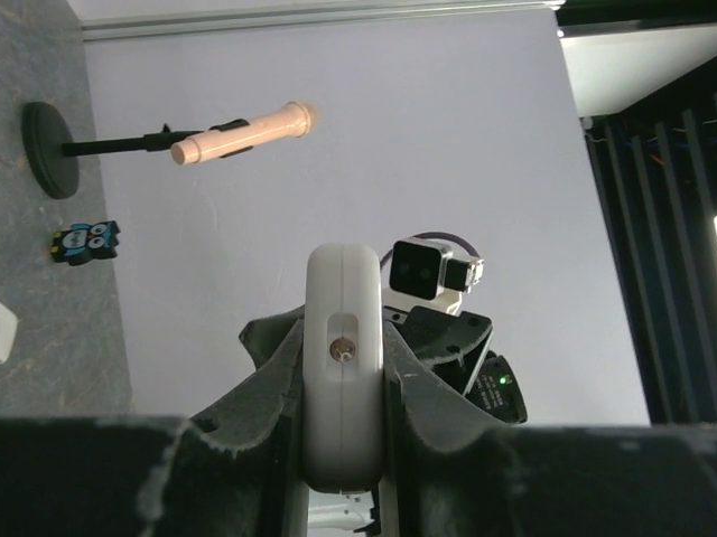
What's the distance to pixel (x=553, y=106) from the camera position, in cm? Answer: 100.6
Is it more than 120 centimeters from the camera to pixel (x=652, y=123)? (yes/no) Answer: Yes
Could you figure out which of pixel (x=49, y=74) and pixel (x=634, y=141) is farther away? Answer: pixel (x=634, y=141)
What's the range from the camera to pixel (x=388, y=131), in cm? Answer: 93.9
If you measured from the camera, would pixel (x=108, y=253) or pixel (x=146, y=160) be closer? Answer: pixel (x=108, y=253)
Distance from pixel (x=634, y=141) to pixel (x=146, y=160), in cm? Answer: 227.4
